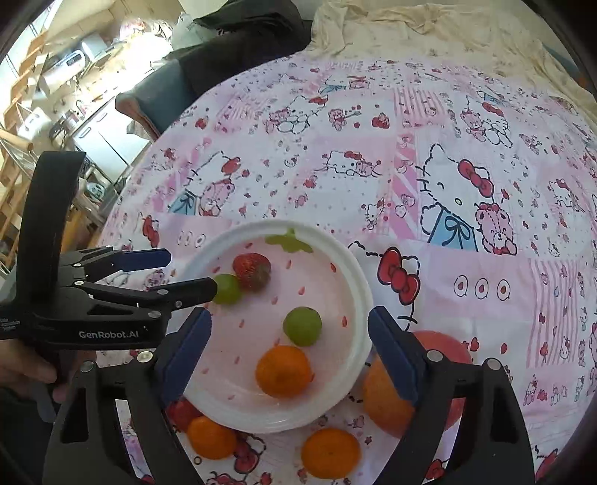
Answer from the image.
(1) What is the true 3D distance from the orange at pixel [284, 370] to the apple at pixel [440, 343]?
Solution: From the orange at pixel [284, 370] to the apple at pixel [440, 343] it is 10.6 cm.
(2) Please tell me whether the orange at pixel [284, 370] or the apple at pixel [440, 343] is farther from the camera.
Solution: Out of the orange at pixel [284, 370] and the apple at pixel [440, 343], the one further from the camera is the orange.
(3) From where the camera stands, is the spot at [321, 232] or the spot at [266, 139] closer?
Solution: Of the spot at [321, 232] and the spot at [266, 139], the lower depth value goes to the spot at [321, 232].
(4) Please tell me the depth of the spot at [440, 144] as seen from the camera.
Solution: The spot at [440, 144] sits 21.8 cm from the camera.
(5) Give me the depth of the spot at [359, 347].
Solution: The spot at [359, 347] has a depth from the camera of 15.3 cm.
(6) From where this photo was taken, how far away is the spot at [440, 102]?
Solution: The spot at [440, 102] lies at roughly 25.7 cm from the camera.
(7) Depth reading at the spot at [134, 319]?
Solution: From the viewpoint of this photo, the spot at [134, 319] is 9.1 cm away.
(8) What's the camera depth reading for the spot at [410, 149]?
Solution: The distance from the camera to the spot at [410, 149] comes out to 22.9 cm.
